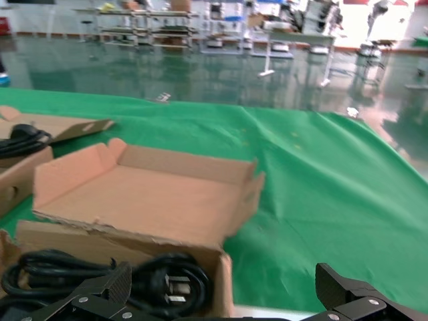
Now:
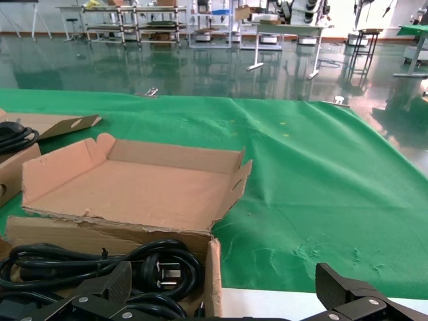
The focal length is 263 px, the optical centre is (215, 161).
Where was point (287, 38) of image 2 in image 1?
[299, 46]
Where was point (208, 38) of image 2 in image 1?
[219, 44]
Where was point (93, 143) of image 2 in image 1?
[104, 148]
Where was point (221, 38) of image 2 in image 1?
[232, 44]
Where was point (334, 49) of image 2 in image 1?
[346, 58]
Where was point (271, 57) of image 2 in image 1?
[281, 64]
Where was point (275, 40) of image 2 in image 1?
[286, 48]
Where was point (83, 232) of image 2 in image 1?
[93, 240]
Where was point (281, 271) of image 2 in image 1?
[291, 290]
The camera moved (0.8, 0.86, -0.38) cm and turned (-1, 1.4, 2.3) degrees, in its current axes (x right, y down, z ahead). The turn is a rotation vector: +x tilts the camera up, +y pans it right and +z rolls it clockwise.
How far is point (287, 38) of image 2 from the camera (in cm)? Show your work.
Match in image 1: (299, 46)
Lens distortion: small
Corrected for the turn = (299, 46) rotated by (1, -1.4, -2.3) degrees = (288, 38)
Parallax in x = 288 − 287 = 1 px, too small to triangulate
Depth ≈ 475.0 cm
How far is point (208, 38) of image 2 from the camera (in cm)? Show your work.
Match in image 1: (219, 44)
Lens distortion: small
Corrected for the turn = (219, 44) rotated by (1, -1.4, -2.3) degrees = (208, 39)
Parallax in y = 39 − 38 = 1 px, too small to triangulate
Depth ≈ 476.4 cm
